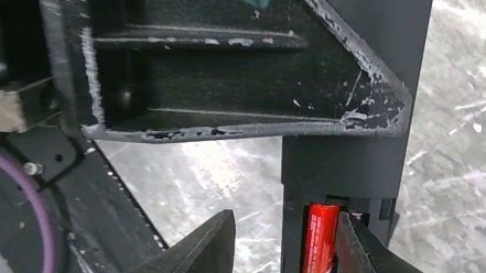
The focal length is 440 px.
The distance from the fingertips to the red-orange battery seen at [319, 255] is 0.7 in.
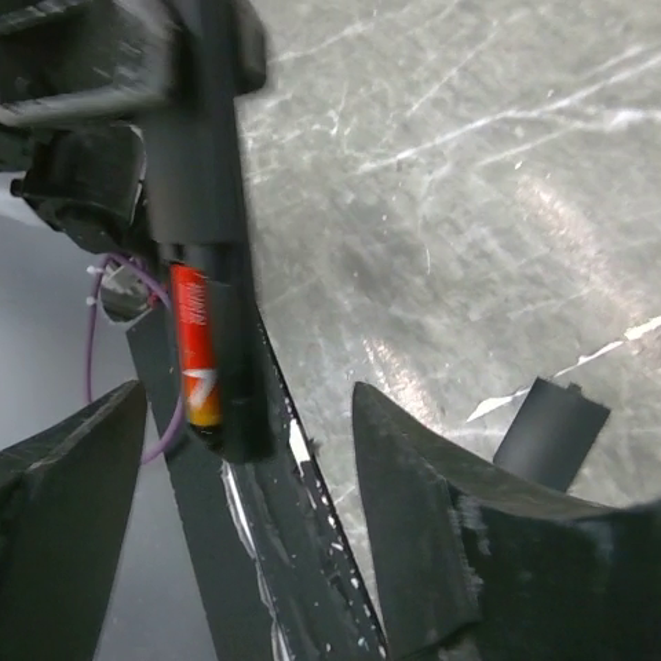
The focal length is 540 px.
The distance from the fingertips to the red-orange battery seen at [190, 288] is 1.4 in.
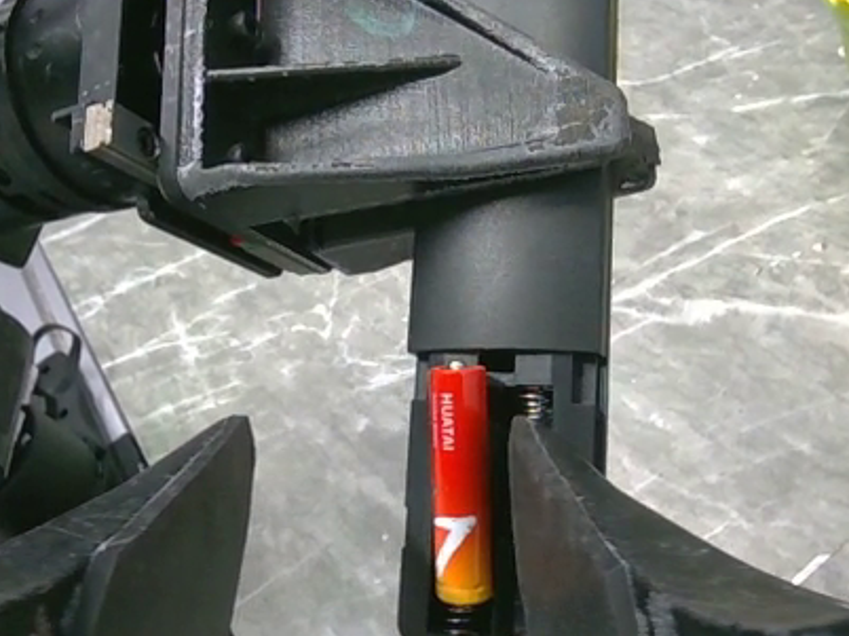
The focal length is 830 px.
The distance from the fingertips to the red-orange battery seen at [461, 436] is 0.6 in.
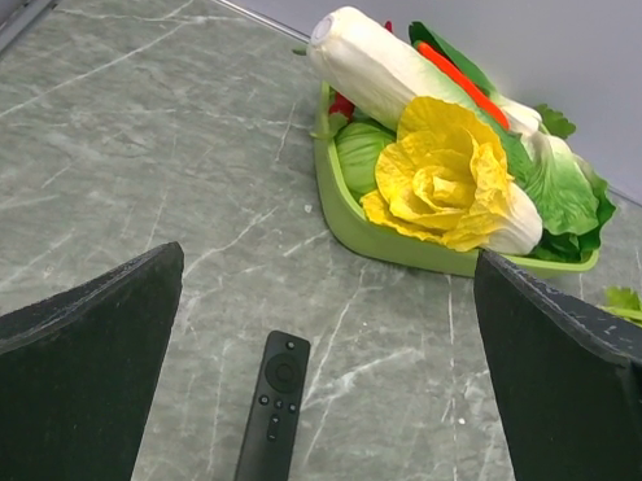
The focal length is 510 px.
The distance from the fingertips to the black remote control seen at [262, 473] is 11.4 in.
